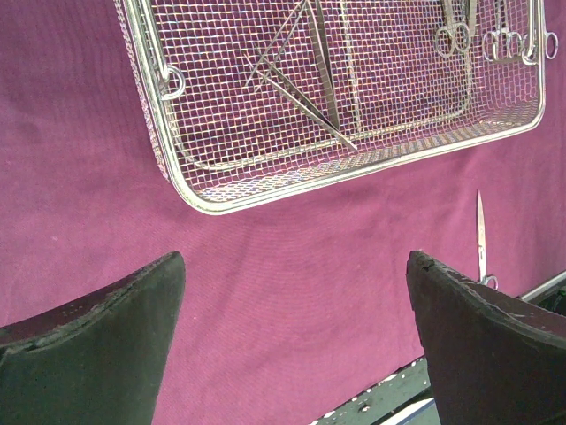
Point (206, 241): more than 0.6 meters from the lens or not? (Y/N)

N

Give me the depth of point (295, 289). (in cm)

31.9 centimeters

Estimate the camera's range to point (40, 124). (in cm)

22.4 centimeters

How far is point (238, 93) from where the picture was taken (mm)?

274 millimeters

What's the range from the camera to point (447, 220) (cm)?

39.6 centimeters

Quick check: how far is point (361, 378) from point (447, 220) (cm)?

18.4 centimeters

